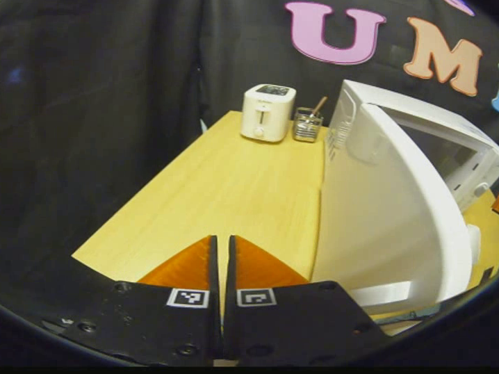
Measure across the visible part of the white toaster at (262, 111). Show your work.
Actual span ~ 13.3 cm
Edges: (242, 109), (290, 116)
Apparent span = sqrt((290 - 242)**2 + (116 - 109)**2) = 49 px
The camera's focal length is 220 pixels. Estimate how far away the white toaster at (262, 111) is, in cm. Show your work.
Depth = focal length * actual span / apparent span = 220 * 13.3 / 49 = 59.7 cm
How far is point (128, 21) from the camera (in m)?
0.461
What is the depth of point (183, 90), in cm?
76.6
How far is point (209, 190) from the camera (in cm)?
45.6
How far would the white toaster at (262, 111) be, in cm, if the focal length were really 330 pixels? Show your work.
Depth = focal length * actual span / apparent span = 330 * 13.3 / 49 = 89.6 cm
